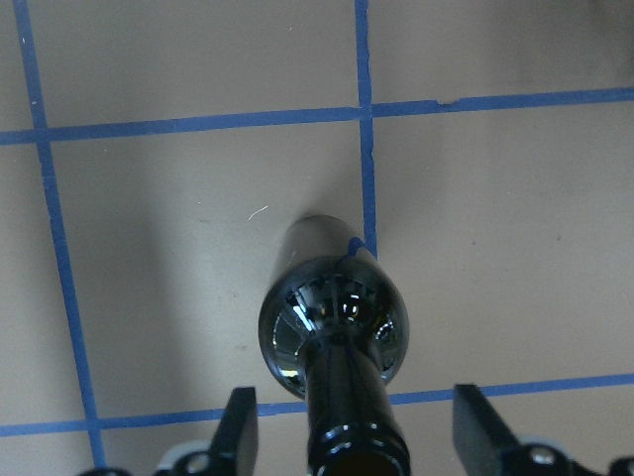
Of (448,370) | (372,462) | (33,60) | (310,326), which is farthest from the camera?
(448,370)

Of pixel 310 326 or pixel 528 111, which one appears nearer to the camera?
pixel 310 326

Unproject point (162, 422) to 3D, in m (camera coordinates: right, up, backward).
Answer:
(-0.136, -0.159, -0.388)

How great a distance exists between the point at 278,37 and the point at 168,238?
17.2 cm

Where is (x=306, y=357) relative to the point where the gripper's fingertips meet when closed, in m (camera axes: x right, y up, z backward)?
(-0.017, 0.010, -0.027)

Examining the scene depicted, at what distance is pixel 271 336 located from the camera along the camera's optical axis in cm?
20.3

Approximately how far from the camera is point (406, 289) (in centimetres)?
37.3

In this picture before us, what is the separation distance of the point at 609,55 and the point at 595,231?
0.444 feet

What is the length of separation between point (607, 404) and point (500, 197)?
0.700 feet

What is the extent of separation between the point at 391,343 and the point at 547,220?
227 millimetres

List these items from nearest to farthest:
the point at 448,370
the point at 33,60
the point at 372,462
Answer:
the point at 372,462
the point at 33,60
the point at 448,370

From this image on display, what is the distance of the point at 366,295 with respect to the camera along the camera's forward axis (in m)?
0.205

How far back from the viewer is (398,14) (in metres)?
0.331

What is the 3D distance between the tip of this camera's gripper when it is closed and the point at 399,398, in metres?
0.252

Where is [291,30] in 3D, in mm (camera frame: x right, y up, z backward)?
(-23, 148, -331)

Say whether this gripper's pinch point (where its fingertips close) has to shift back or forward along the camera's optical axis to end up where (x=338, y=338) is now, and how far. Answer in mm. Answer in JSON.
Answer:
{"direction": "forward", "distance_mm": 25}

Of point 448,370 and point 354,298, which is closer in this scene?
point 354,298

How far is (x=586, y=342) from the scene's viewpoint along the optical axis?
38.8cm

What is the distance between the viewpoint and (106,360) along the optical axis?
37.5 cm

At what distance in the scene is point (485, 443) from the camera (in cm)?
12.3

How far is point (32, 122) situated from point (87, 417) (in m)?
0.243

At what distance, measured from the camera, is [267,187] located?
35.2cm

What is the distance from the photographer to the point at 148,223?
13.95 inches

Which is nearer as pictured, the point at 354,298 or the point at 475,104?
the point at 354,298

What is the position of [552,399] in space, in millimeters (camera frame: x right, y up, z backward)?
(200, -143, -398)

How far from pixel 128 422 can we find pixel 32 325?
11.2 centimetres

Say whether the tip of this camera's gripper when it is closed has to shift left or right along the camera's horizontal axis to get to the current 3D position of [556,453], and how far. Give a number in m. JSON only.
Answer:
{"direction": "right", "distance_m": 0.044}
